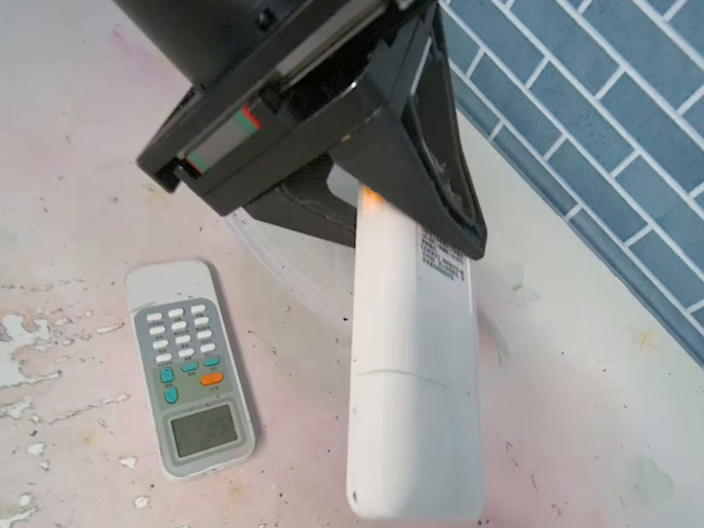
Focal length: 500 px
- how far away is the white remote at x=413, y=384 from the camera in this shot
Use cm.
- 13.7cm
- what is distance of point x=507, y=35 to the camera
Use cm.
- 53.6cm
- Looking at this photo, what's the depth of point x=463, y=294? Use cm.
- 15.7cm
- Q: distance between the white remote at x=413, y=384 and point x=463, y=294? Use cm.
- 3.5cm
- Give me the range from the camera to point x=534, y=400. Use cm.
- 40.9cm
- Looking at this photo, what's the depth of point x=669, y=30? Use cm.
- 43.1cm
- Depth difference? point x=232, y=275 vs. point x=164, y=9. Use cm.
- 25.5cm
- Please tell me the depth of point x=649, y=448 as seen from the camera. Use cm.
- 42.3cm
